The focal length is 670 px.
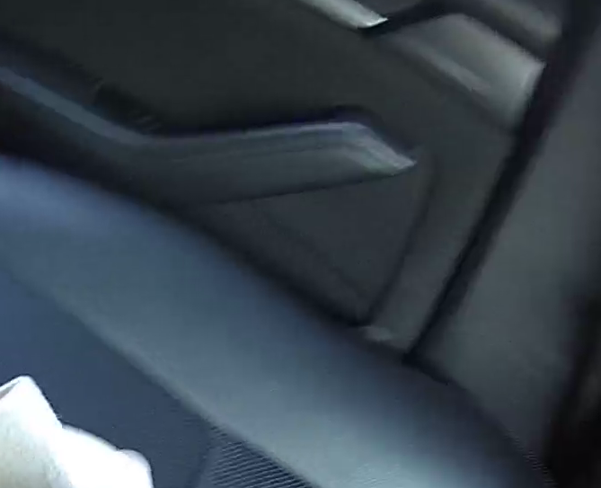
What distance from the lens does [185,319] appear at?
15.11 inches

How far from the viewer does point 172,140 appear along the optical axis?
1.550 ft

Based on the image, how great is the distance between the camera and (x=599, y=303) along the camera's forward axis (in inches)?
20.39

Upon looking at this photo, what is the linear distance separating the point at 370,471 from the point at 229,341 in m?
0.127

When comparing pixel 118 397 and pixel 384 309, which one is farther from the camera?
pixel 384 309

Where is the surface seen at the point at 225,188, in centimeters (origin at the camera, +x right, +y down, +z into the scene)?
(-5.3, -4.0, 47.8)

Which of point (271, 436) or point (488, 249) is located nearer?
point (271, 436)

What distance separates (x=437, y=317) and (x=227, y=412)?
0.775 feet

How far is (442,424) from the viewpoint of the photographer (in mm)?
453

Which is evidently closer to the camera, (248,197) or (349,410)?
(349,410)

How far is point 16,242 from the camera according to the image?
1.089ft

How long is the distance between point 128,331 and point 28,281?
0.209 feet

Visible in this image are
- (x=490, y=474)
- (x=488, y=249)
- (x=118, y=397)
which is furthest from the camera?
(x=488, y=249)

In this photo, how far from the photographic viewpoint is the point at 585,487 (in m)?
0.513

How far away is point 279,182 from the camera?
46.8 cm

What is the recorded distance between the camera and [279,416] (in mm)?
398

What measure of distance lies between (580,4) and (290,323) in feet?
0.991

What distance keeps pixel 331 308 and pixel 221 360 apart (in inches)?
7.80

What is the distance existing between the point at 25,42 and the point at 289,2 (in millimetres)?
225

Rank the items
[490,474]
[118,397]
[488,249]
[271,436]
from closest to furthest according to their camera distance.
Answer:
[118,397], [271,436], [490,474], [488,249]

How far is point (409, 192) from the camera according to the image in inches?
20.21

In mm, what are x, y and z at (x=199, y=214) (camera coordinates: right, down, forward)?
(-81, -24, 539)

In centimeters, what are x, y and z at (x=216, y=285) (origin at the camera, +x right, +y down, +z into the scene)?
(-5.1, 2.5, 40.9)
